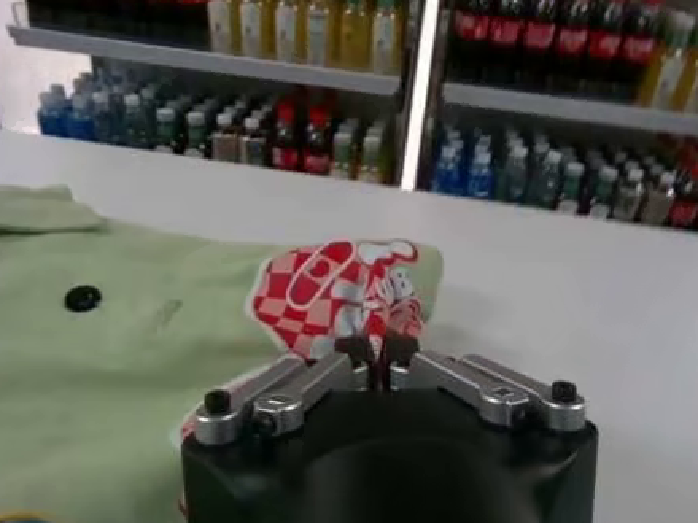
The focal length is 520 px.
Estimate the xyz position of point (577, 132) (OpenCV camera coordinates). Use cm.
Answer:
(58.9, -33.1, 129.0)

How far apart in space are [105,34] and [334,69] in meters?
0.50

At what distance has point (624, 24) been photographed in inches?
39.79

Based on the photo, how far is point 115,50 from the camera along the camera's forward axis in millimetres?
1164

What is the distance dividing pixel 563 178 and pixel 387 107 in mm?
484

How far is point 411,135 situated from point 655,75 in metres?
0.53

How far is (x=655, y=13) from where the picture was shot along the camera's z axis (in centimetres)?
98.2

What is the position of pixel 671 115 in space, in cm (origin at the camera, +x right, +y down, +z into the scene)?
(66.5, -30.1, 101.4)

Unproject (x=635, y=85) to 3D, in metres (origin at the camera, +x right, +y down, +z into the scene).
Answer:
(0.610, -0.376, 1.055)

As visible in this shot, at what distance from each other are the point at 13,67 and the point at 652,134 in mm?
2060

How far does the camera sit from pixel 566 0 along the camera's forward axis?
1014 millimetres

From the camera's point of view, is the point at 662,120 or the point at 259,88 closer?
the point at 662,120

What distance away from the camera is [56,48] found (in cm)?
118.1

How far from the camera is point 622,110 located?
103.0cm

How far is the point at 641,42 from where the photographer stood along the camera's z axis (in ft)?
3.29

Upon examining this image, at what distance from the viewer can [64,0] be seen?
116.8 centimetres

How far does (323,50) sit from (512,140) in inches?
18.71

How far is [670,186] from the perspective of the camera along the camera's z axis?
1088 millimetres

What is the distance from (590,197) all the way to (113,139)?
1.12 metres
